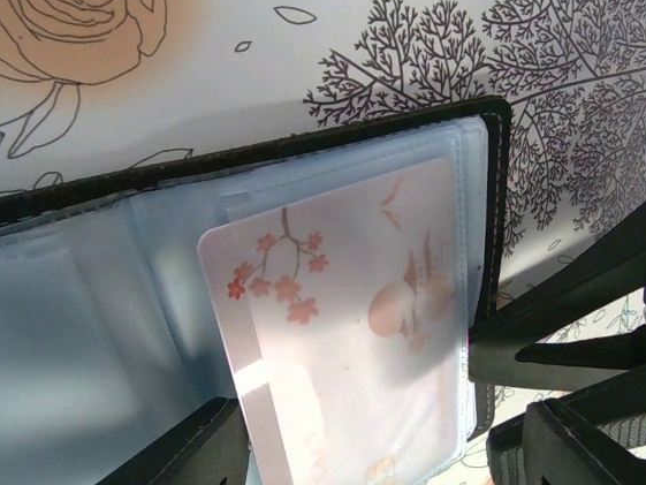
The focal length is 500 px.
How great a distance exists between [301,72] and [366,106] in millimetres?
16

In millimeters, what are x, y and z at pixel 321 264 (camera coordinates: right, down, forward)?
(0, 4, 94)

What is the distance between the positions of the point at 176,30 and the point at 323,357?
2.54 inches

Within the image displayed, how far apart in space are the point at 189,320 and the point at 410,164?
50 mm

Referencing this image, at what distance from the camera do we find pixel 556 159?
0.133 meters

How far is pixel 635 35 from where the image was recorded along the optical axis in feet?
0.428

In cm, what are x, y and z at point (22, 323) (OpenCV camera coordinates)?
(-4.4, 1.2, 7.8)

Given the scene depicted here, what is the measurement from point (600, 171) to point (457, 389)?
0.080 metres

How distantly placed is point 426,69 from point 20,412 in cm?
9.6

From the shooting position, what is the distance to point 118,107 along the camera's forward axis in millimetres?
81

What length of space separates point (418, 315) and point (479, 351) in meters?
0.027

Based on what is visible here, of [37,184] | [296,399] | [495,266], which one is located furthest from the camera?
[495,266]

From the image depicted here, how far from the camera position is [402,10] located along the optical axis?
97mm

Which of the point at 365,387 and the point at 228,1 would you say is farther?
the point at 365,387

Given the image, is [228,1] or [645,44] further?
[645,44]

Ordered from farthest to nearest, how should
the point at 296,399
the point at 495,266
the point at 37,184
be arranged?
the point at 495,266, the point at 296,399, the point at 37,184

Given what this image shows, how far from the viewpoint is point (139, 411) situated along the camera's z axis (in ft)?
0.293

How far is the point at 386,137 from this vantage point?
0.330 feet

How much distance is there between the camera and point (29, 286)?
0.077m

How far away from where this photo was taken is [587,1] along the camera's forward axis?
118mm

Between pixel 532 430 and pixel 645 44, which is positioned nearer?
pixel 532 430

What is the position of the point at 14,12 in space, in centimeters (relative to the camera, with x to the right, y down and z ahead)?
(-4.1, -3.1, 7.2)

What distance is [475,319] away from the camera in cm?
12.7
